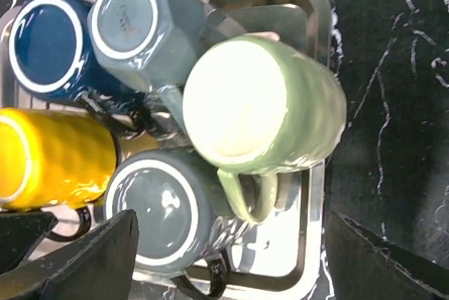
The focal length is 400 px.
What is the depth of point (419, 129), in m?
0.284
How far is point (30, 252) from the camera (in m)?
0.312
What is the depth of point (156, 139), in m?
0.358
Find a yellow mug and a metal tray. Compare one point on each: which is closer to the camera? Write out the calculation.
Yellow mug: at (39, 159), depth ≈ 29.4 cm
Metal tray: at (276, 259), depth ≈ 32.5 cm
Depths: 29.4 < 32.5
Closer: yellow mug
